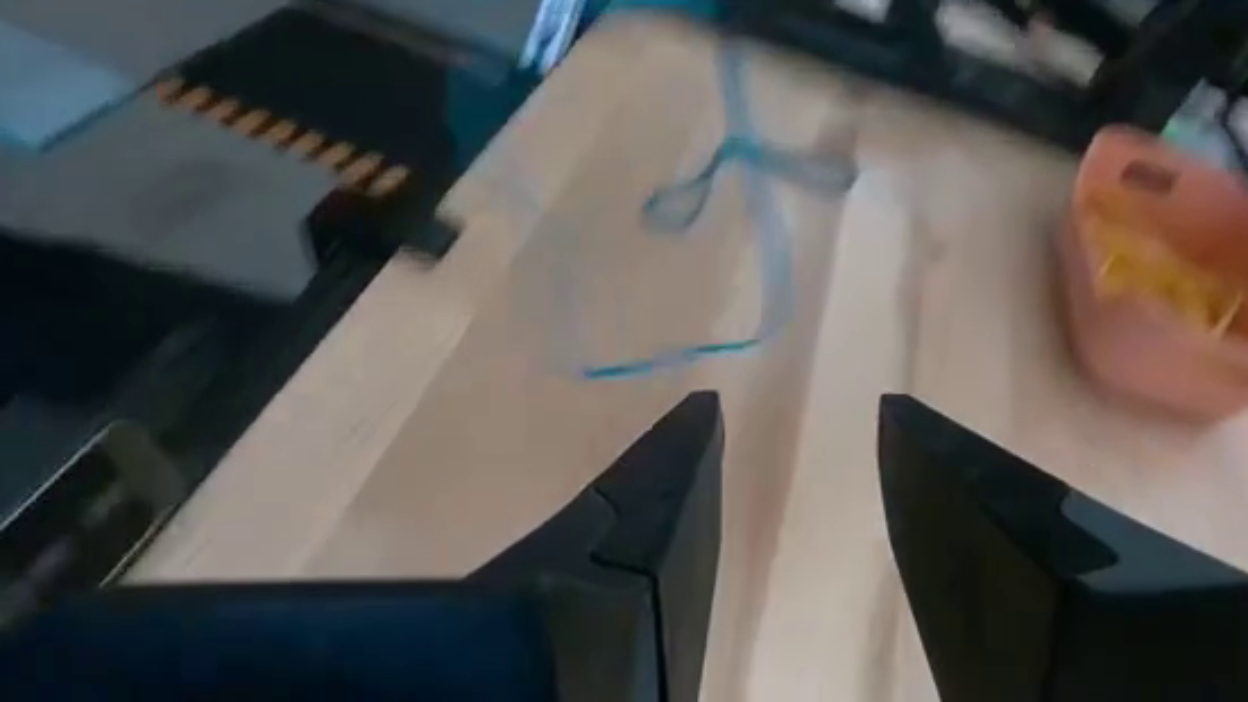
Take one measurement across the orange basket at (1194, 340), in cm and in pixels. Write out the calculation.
Physical span ≈ 16.6 cm
Opposite edges: (1105, 129), (1236, 413)
Apparent span = sqrt((1236 - 1105)^2 + (413 - 129)^2) = 313 px
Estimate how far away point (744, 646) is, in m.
0.24
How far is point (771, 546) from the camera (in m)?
0.26
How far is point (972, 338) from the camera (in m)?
0.36
